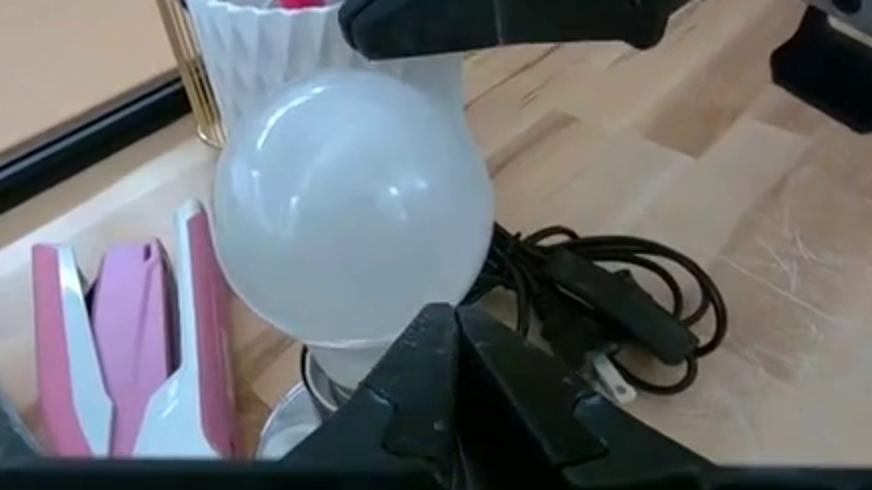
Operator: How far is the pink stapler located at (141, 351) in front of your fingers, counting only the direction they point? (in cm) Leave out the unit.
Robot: 11.4
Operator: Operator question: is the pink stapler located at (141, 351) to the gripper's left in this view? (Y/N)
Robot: Y
